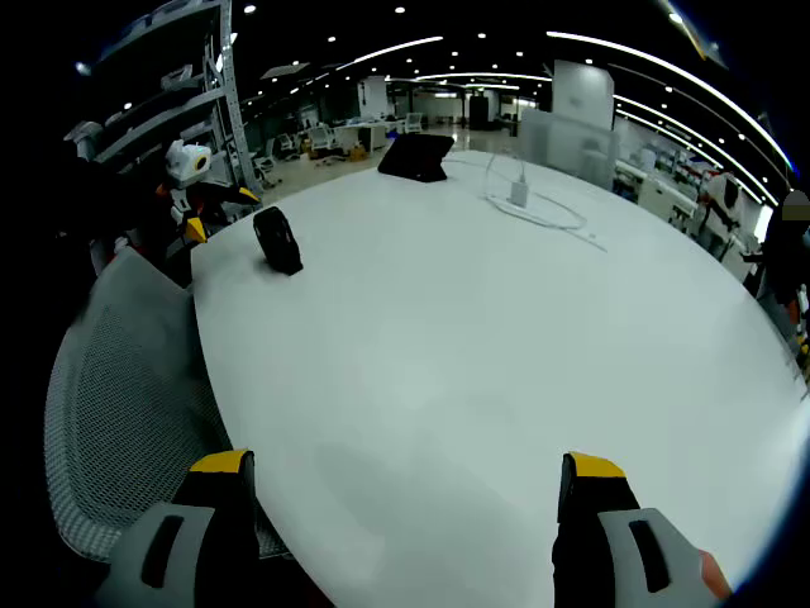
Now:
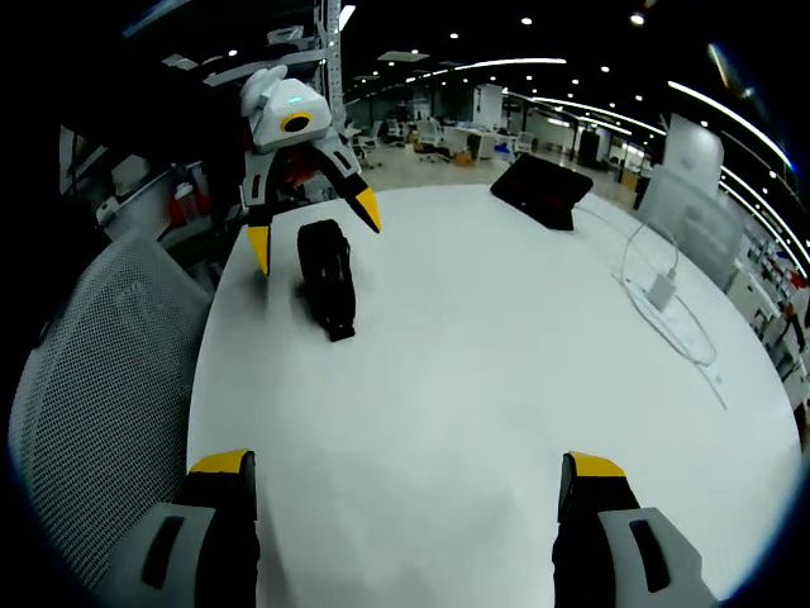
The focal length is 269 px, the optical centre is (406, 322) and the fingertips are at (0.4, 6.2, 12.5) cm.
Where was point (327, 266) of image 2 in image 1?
[278, 231]
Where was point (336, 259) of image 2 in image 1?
[283, 226]
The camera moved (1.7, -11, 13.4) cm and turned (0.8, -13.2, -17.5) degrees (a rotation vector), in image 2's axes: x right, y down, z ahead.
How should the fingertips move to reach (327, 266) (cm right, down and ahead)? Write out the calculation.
Match in image 1: (278, 231)
Lens distortion: too large to triangulate
Depth by eye: about 23.5 cm
Right of the camera: about -7.3 cm
Down from the camera: about -5.1 cm
Offset = (right, down, depth) - fingertips = (-7.3, -5.1, 23.5) - (0.4, 6.2, 12.5) = (-7.7, -11.3, 11.0) cm
Between the fingers? no
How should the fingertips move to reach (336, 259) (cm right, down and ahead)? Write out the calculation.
Match in image 1: (283, 226)
Lens distortion: too large to triangulate
Depth by eye: about 23.6 cm
Right of the camera: about -6.5 cm
Down from the camera: about -5.8 cm
Offset = (right, down, depth) - fingertips = (-6.5, -5.8, 23.6) - (0.4, 6.2, 12.5) = (-6.9, -12.0, 11.1) cm
Between the fingers? no
